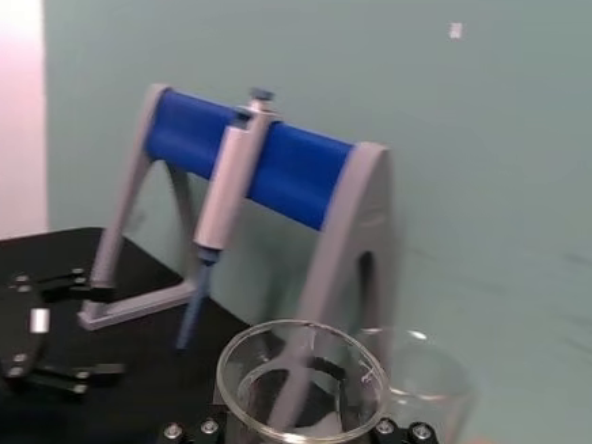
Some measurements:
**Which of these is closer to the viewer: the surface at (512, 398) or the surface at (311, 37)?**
The closer one is the surface at (512, 398).

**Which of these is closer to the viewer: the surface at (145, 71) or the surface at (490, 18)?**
The closer one is the surface at (490, 18).

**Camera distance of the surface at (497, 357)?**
Depth: 43.5 cm.

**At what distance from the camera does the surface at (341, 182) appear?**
Roughly 38.5 cm.

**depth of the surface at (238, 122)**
It's roughly 42.5 cm from the lens.

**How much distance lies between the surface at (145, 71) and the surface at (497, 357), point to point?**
approx 57.8 cm

